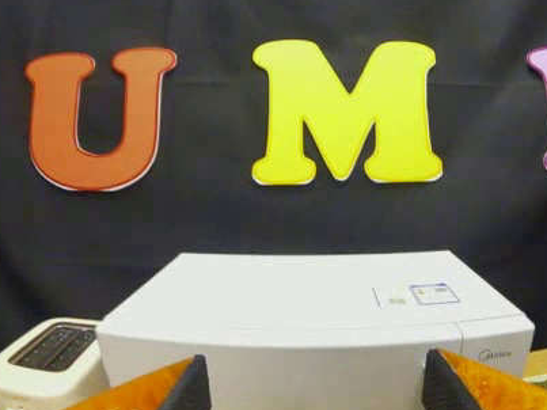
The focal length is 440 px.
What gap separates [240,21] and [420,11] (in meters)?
0.344

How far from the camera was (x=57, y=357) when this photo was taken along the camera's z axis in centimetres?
42.6

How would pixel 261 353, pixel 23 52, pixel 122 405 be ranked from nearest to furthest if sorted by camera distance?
pixel 122 405 < pixel 261 353 < pixel 23 52

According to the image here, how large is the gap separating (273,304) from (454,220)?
0.473 m

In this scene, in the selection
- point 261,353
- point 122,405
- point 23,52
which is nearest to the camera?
point 122,405

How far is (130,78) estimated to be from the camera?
2.380ft

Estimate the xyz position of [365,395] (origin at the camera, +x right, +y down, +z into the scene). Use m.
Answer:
(0.075, 0.189, 0.336)

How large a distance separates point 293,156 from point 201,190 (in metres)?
0.176

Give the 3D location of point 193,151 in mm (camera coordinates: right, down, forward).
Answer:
(-142, -105, 748)

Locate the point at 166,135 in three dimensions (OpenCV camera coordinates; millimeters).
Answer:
(-191, -137, 742)

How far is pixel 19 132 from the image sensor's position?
716 mm

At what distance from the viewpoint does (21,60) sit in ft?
2.302

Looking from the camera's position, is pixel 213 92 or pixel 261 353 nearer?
pixel 261 353

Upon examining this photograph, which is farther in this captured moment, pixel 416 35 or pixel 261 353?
pixel 416 35

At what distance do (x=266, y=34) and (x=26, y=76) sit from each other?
0.474m

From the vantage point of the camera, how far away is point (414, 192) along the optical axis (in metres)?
0.747

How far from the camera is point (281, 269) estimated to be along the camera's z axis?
0.521m

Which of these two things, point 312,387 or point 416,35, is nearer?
point 312,387

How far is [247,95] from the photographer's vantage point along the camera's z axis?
74.4 centimetres

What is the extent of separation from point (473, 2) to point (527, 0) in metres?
0.123

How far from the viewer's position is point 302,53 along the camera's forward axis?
734 mm

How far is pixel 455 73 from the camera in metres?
0.723

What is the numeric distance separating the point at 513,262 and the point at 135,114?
771 millimetres
